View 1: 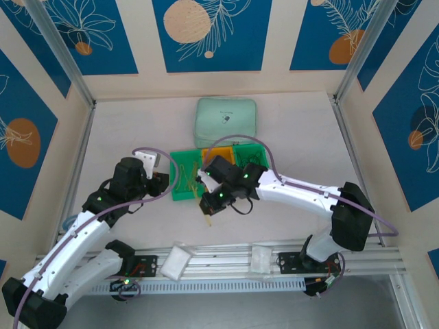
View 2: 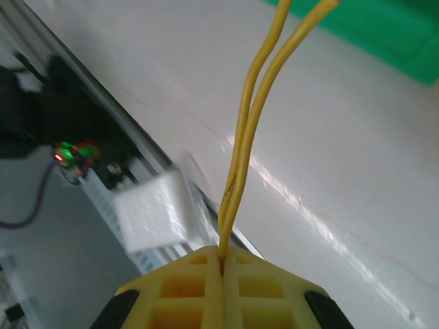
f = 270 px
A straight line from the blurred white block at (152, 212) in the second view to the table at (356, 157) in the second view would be 19 cm long.
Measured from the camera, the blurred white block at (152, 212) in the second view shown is 27 cm away.
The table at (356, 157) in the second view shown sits 19 cm from the camera.
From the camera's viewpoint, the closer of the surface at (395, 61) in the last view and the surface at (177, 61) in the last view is the surface at (395, 61) in the last view.
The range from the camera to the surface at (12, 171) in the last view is 49 cm.
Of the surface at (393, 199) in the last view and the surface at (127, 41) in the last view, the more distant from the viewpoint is the surface at (127, 41) in the last view.
